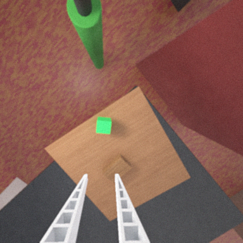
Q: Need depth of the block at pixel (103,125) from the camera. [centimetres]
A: Approximately 38.7 cm.
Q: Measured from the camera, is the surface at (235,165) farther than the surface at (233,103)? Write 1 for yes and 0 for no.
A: 1
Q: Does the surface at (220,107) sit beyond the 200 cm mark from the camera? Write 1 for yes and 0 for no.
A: 0
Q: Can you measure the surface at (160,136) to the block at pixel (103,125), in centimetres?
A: approx 21.7 cm
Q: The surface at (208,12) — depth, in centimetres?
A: Estimated at 122.2 cm.
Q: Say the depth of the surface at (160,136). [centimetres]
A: Its depth is about 47.6 cm.
